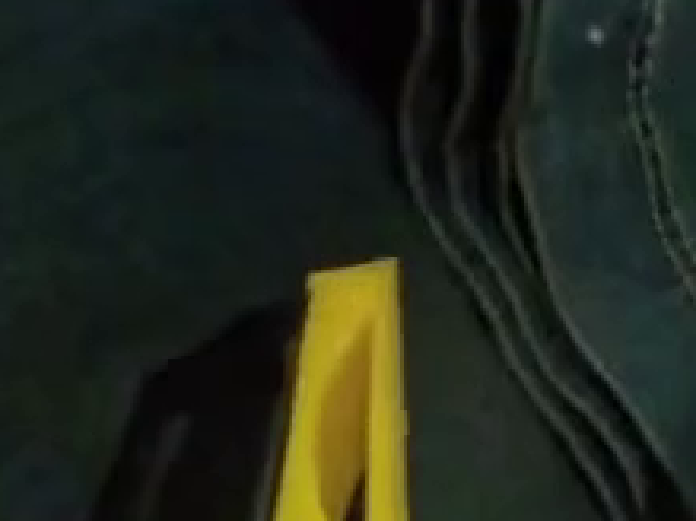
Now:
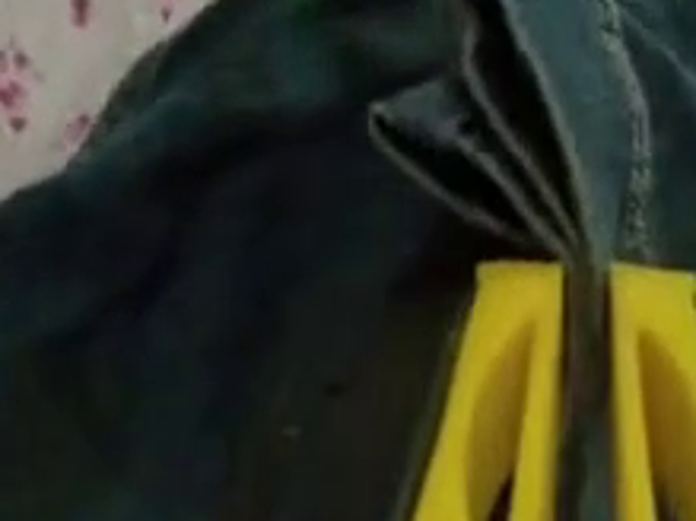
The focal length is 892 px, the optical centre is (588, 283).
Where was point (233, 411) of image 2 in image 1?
out of view
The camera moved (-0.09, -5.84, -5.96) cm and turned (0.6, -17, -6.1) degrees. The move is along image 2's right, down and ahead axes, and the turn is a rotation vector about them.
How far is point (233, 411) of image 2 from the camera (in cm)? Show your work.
In image 1: out of view, so can't triangulate
Estimated depth ≈ 21.9 cm
